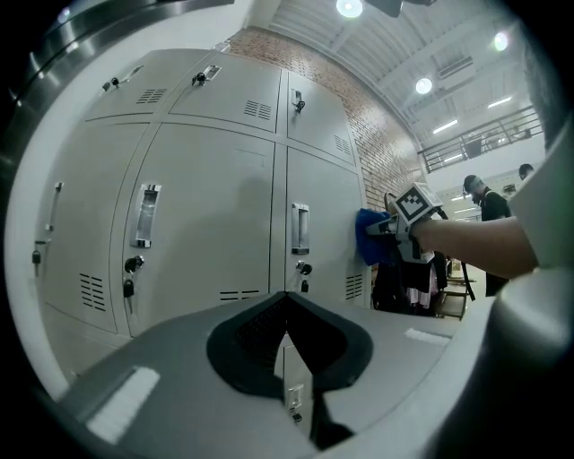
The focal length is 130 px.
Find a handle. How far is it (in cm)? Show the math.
Pixel: (300, 212)
Edge pixels: (300, 203), (300, 254)
Size in the image = 254 − 203 = 51 px
Real size ≈ 10.7 cm
Depth = focal length × real size / size in the image = 130 × 10.7 / 51 = 27.3 cm
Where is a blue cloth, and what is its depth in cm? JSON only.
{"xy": [375, 249], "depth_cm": 31.7}
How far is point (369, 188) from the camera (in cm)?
136.0
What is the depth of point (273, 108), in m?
0.304
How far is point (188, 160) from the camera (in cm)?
20.3
